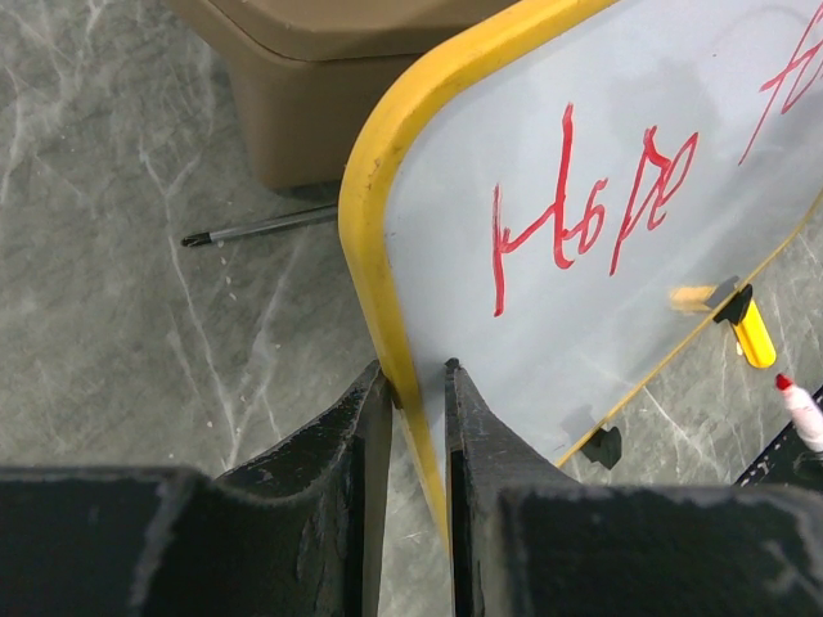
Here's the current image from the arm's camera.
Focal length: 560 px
> In image coordinates where x increases rightward, what sign, positive or negative, does the horizontal displacement from the marker @ x=818, y=431 to the word @ x=590, y=224 have?
Negative
> Seen from the camera, is the motion left or right when the hand shifts sideways from where the marker @ x=818, y=431 is to where the word @ x=590, y=224 is?
Left
> Trimming the image upward from its lower edge, which of the marker @ x=818, y=431 or the word @ x=590, y=224 is the last to be trimmed off?
The word
